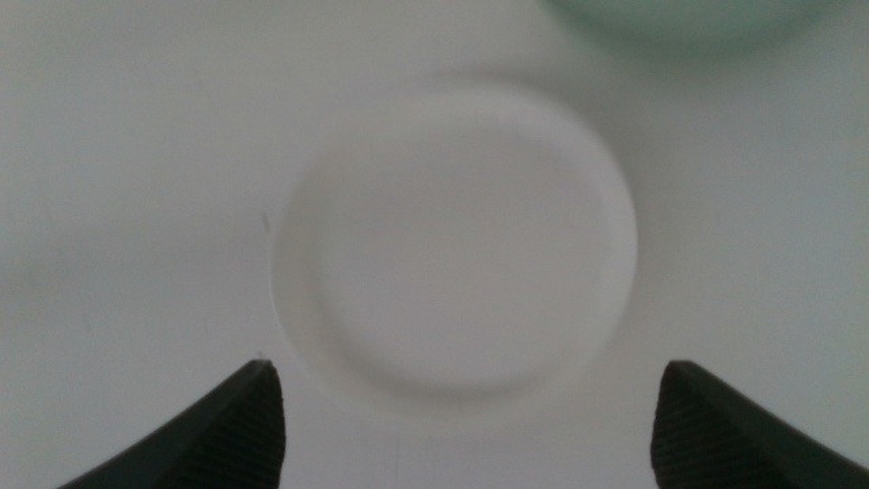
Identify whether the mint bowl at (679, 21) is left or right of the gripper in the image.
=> right
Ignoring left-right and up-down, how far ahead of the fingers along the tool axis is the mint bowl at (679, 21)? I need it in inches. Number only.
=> 10.0
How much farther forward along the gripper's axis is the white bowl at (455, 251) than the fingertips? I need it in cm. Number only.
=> 19.8
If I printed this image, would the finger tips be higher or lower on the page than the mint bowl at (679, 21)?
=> lower
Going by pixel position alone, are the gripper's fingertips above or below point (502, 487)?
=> above
